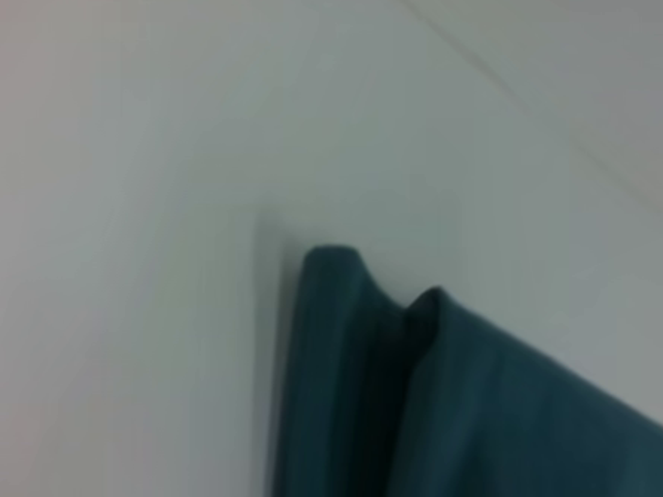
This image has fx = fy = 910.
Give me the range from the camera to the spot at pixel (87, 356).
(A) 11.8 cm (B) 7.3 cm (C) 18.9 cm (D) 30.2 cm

(C) 18.9 cm

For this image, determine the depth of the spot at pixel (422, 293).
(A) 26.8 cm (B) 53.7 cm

(A) 26.8 cm

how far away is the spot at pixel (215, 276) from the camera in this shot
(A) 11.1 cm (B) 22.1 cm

(B) 22.1 cm

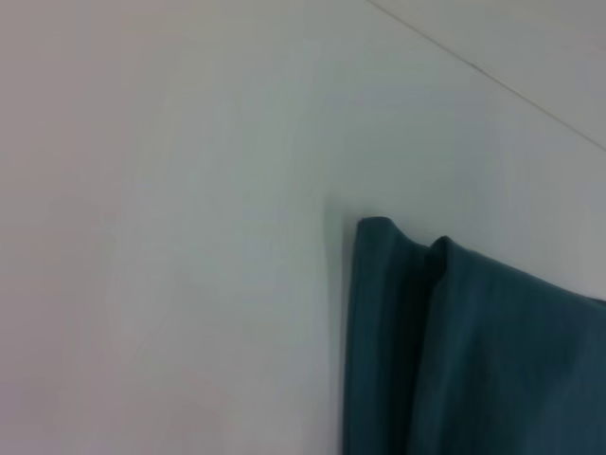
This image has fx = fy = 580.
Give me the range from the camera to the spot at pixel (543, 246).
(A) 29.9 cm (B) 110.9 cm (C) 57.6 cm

(A) 29.9 cm

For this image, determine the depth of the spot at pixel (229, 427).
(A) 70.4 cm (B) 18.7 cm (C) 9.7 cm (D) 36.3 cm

(B) 18.7 cm

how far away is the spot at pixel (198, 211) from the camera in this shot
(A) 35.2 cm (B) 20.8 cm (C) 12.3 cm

(B) 20.8 cm

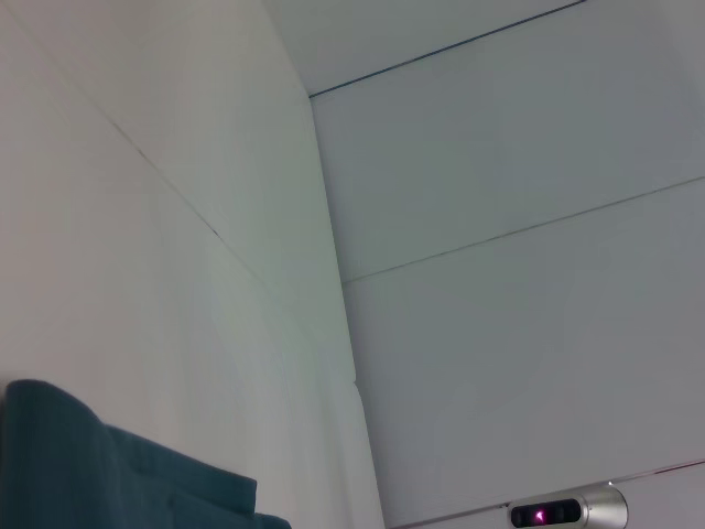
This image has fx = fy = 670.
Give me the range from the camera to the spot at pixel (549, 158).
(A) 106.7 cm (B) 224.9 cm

(A) 106.7 cm

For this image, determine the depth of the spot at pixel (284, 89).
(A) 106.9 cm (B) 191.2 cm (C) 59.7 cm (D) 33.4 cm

(A) 106.9 cm

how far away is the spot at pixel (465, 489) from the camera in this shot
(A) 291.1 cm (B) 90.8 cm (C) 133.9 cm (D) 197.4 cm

(B) 90.8 cm

